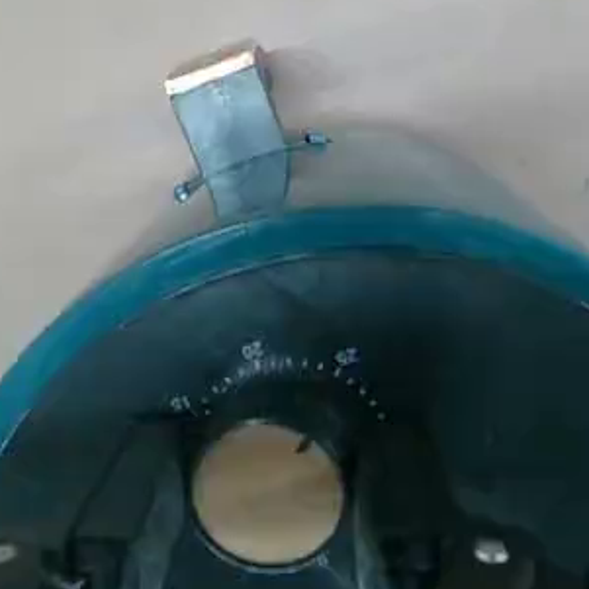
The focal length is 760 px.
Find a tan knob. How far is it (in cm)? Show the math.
Pixel: (265, 486)
Edges: (215, 441), (320, 546)
Size in the image = sqrt((320 - 215)**2 + (546 - 441)**2) = 148 px
Actual size ~ 3.0 cm
Depth = focal length * actual size / size in the image = 760 * 3.0 / 148 = 15.4 cm
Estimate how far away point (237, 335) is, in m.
0.165
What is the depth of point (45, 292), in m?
0.436
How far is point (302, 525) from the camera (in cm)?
14.9
